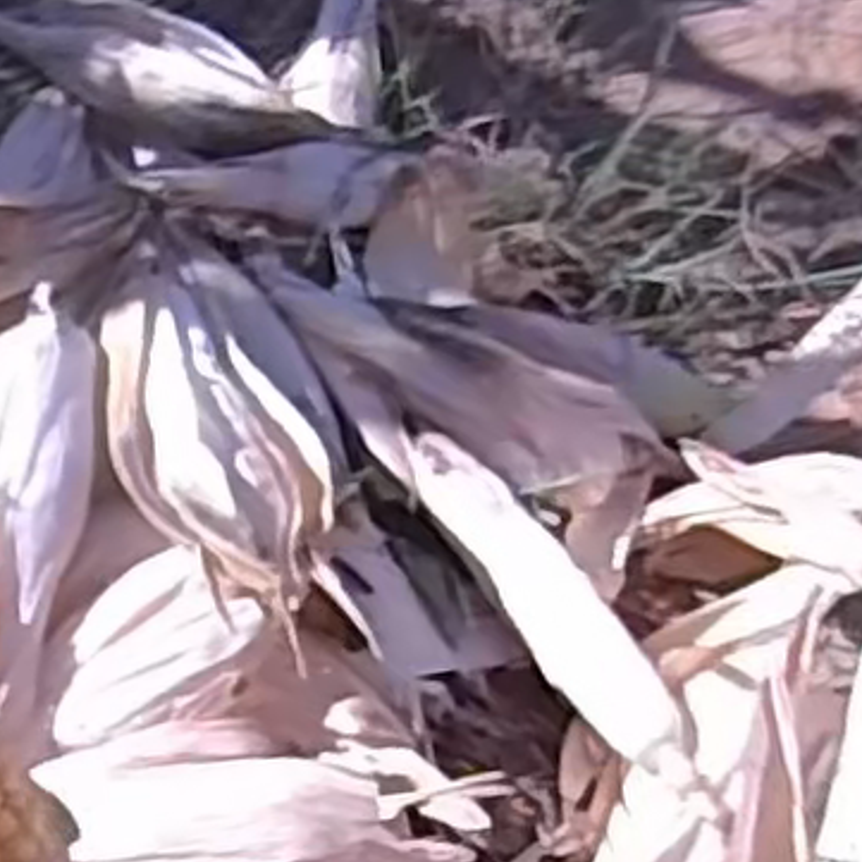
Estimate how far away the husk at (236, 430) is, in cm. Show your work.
Opposite edges: (119, 279), (310, 588)
True size ≈ 18.6 cm
Size in pixels = sqrt((310 - 119)^2 + (588 - 279)^2) = 363 px
Focal length ≈ 1600 px
Distance = focal length * true size / size in pixels = 1600 * 18.6 / 363 = 82.0 cm
